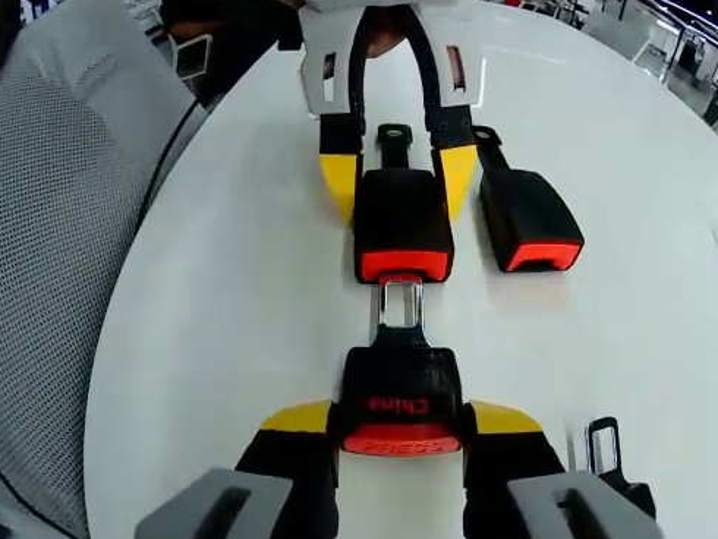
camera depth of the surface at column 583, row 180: 8.6 in
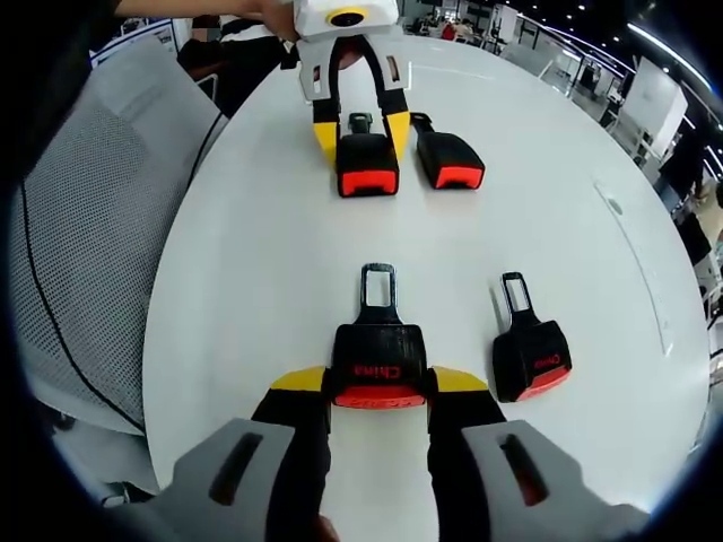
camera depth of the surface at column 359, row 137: 7.9 in
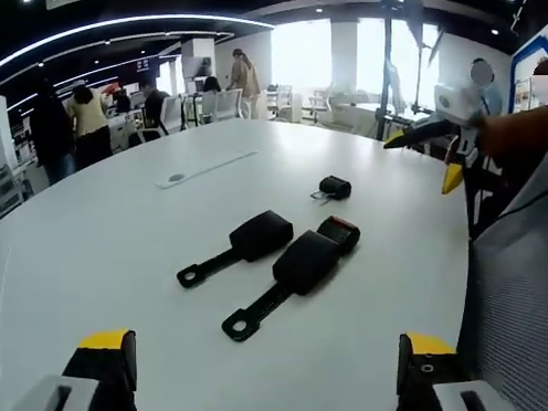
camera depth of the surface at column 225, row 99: 98.5 in
